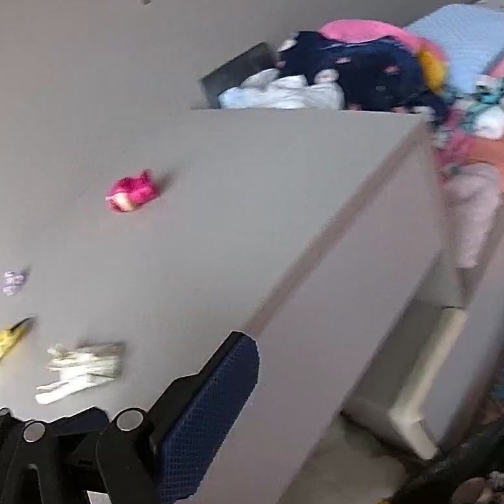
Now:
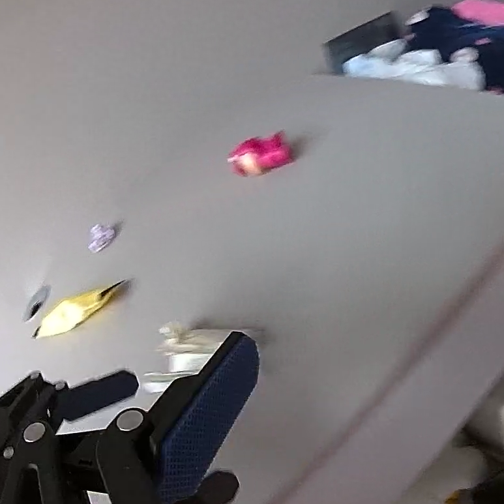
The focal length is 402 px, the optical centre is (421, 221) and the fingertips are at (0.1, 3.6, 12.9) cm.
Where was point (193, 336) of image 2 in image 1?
[75, 353]
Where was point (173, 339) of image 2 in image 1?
[58, 357]
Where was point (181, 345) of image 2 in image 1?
[64, 360]
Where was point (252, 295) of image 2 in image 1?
[129, 319]
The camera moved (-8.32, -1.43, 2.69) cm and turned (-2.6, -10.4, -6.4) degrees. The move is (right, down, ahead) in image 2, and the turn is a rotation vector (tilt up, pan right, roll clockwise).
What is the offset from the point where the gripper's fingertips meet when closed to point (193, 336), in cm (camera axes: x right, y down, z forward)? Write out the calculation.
Same point in image 1: (75, 353)
Lens distortion: too large to triangulate
Estimated depth ≈ 23.4 cm
Right of the camera ≈ -15.5 cm
Down from the camera ≈ 7.9 cm
Offset = (right, down, depth) − fingertips = (-15.5, 7.9, 23.4) − (0.1, 3.6, 12.9) = (-15.6, 4.3, 10.5) cm
Between the fingers? no
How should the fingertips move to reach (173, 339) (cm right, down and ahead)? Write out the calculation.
Same point in image 1: (58, 357)
Lens distortion: too large to triangulate
Estimated depth ≈ 23.1 cm
Right of the camera ≈ -17.1 cm
Down from the camera ≈ 8.2 cm
Offset = (right, down, depth) − fingertips = (-17.1, 8.2, 23.1) − (0.1, 3.6, 12.9) = (-17.2, 4.6, 10.2) cm
Between the fingers? no
